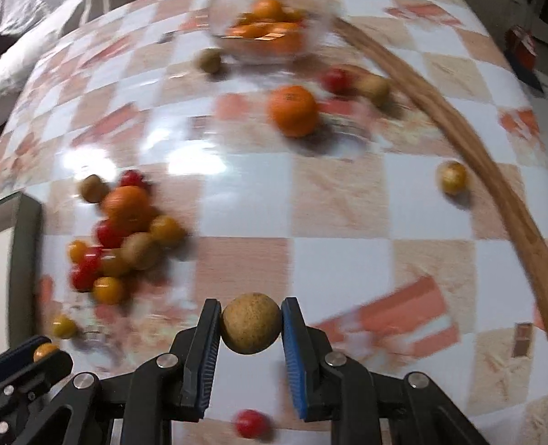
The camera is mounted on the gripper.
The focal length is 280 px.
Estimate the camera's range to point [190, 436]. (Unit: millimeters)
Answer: The camera is 148 mm from point [190, 436].
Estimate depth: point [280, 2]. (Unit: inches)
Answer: 8.6 in from the camera.
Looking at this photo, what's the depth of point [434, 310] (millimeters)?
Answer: Close to 153 mm.
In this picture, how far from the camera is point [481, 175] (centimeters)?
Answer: 16.6 cm.
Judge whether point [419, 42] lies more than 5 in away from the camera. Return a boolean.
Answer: True
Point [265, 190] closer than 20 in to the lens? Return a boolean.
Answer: True
